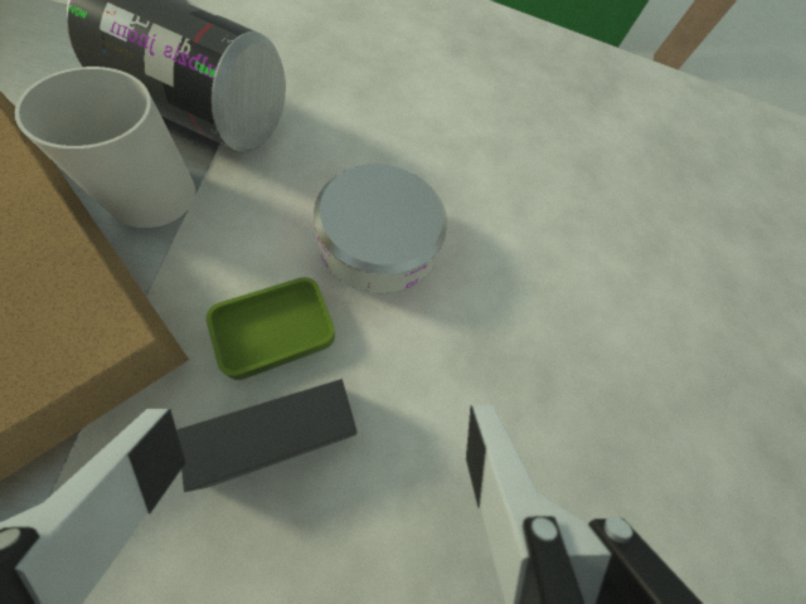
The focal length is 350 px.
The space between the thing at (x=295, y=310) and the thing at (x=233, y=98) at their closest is 106 millimetres.
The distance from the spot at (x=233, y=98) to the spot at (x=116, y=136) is 80 millimetres.
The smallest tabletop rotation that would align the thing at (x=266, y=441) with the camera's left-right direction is 19°.
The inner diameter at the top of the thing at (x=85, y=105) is 56 millimetres.
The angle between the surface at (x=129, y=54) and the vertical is 34°.
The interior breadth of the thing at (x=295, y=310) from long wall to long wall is 40 millimetres.
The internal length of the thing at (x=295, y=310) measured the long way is 61 millimetres.
